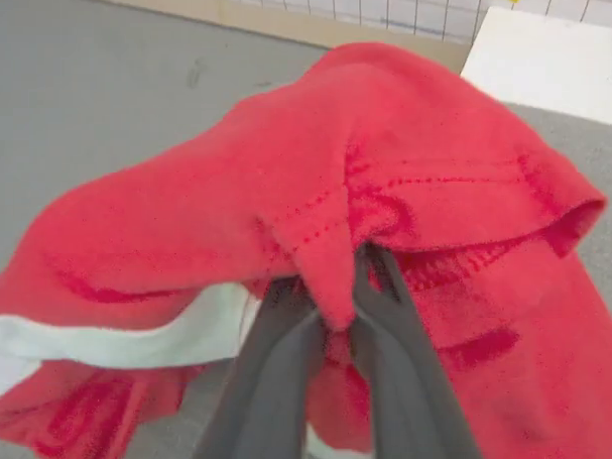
Seen from the camera, the white box at 556,66 lies at a depth of 25.0 inches.
Of the two, point 609,226 and point 146,1, the farther is point 146,1.
In this image, the depth of point 278,35 is roughly 37.4 inches.
The range from the camera to point 524,14 is 27.7 inches.
The depth at point 601,40 is 25.7 inches.
Going straight from point 278,35 to the white box at 556,66 covers 20.8 inches.
Going straight from point 593,47 to point 609,226 covers 21.3 inches.
